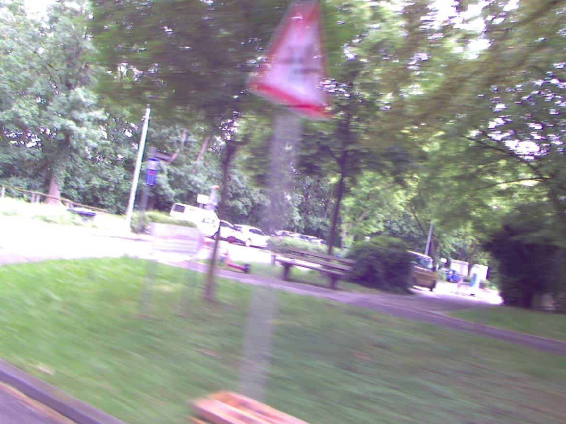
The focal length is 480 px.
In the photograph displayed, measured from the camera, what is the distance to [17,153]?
28824mm

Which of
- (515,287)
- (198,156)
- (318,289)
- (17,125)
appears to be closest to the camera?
(318,289)

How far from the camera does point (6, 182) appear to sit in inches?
1144

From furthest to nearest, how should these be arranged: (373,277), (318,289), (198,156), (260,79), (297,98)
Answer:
1. (198,156)
2. (373,277)
3. (318,289)
4. (297,98)
5. (260,79)

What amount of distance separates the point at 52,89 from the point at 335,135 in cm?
2289

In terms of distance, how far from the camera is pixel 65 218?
19956 millimetres

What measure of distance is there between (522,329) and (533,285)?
1238 centimetres

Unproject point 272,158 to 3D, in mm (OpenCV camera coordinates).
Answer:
(-337, -1610, 15242)

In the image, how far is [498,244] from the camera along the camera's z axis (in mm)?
23874

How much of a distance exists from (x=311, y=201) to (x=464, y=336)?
57.3m

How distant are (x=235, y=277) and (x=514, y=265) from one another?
15.7m

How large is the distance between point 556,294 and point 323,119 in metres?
21.7

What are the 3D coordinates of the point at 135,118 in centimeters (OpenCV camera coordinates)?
(-275, -167, 900)

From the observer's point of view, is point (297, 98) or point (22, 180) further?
point (22, 180)

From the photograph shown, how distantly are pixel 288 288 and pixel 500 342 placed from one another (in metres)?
5.11

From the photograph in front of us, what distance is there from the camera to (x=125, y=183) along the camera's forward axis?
3527cm

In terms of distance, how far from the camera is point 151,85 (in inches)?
333

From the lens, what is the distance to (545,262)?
73.9 ft

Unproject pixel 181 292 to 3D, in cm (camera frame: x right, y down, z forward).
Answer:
(-190, 143, 895)

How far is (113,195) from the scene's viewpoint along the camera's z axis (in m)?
35.2

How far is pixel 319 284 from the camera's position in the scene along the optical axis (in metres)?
13.8

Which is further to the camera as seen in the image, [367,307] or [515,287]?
[515,287]

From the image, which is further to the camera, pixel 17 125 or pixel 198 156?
pixel 198 156
